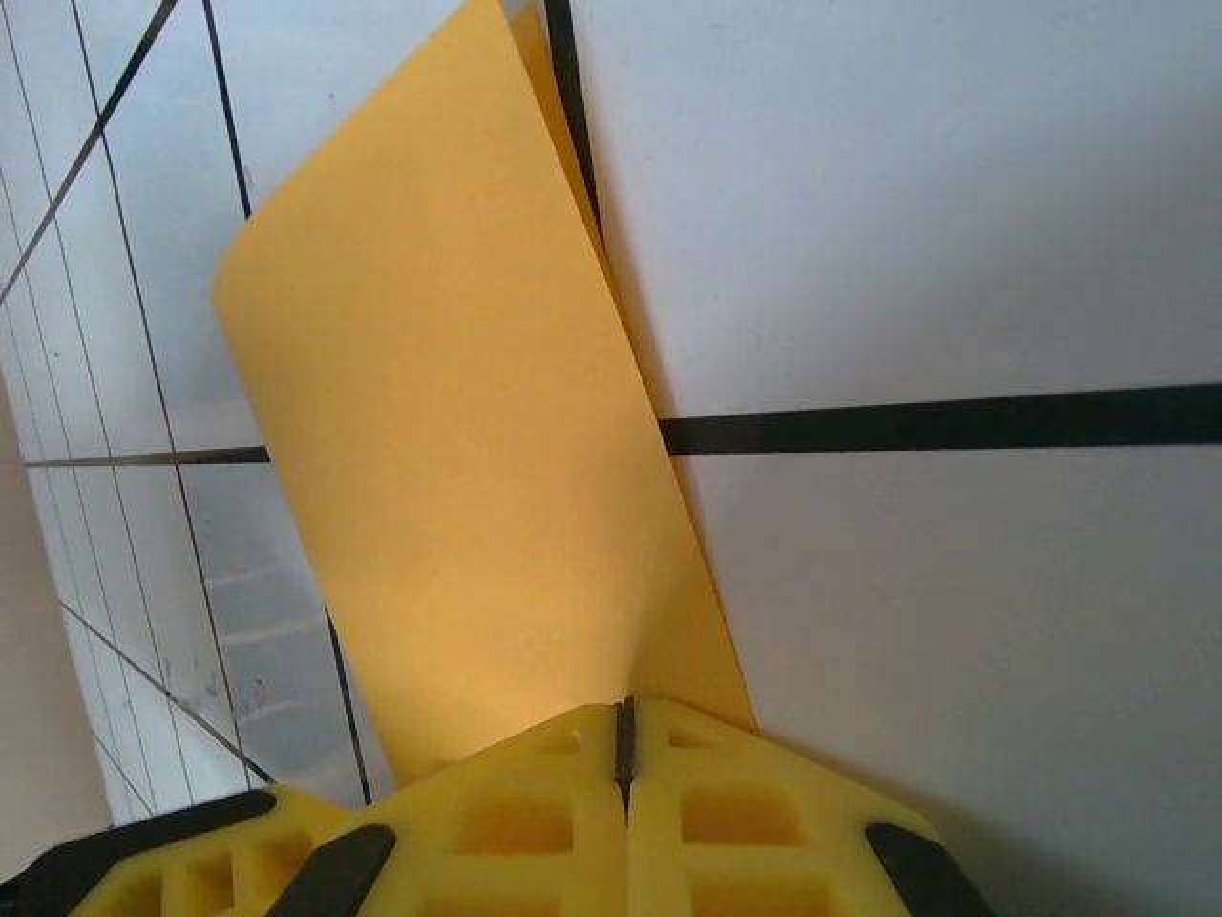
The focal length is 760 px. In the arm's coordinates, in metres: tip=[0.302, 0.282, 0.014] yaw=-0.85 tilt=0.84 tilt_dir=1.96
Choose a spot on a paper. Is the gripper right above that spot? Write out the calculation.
Paper: at (461, 459)
Where the gripper would land: (645, 734)
Offset right in the image ≈ -0.034 m
Offset up in the image ≈ 0.031 m
Image right, in the arm's axes = (cos(yaw), sin(yaw)) = (cos(-0.85), sin(-0.85)) = (0.660, -0.751)
Image up, in the arm's axes = (-sin(yaw), cos(yaw)) = (0.751, 0.660)
Move = offset right × image right + offset up × image up = -0.034 × (0.660, -0.751) + 0.031 × (0.751, 0.660) = (0.001, 0.046) m
New position = tip + move = (0.302, 0.282) + (0.001, 0.046) = (0.303, 0.328) m
Length of the move = √(0.001² + 0.046²) = 0.046 m
Lined up (within 0.02 m)? 0.046 ≥ 0.02, so no
